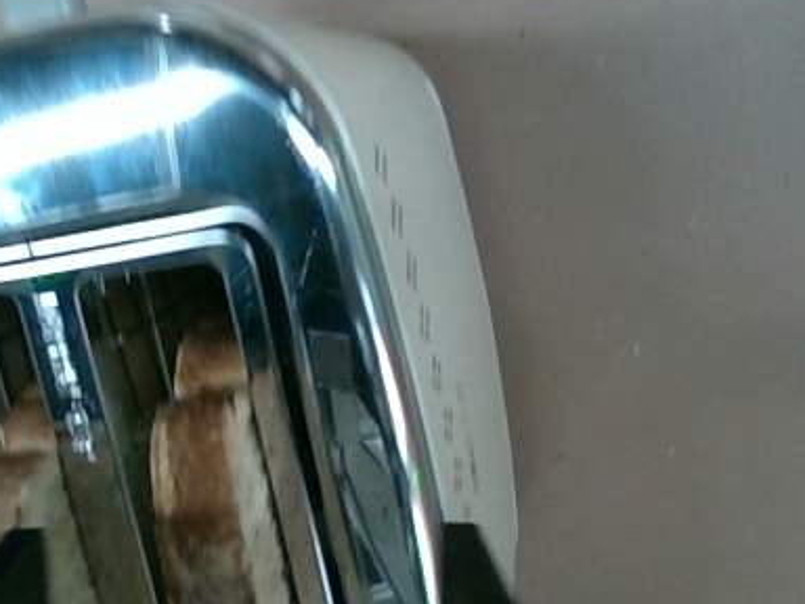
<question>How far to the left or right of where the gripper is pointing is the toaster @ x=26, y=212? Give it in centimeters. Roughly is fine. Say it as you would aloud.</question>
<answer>Left five centimetres</answer>
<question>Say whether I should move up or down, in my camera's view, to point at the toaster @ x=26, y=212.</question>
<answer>Up</answer>
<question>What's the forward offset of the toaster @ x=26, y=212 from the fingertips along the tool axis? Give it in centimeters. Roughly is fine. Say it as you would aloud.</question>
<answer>Two centimetres</answer>
